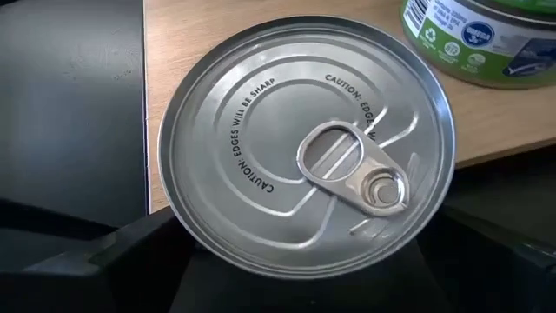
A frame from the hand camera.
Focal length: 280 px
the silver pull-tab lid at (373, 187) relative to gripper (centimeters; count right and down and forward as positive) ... [+2.1, -1.4, -1.1]
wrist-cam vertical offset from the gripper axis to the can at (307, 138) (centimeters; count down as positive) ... -2.8
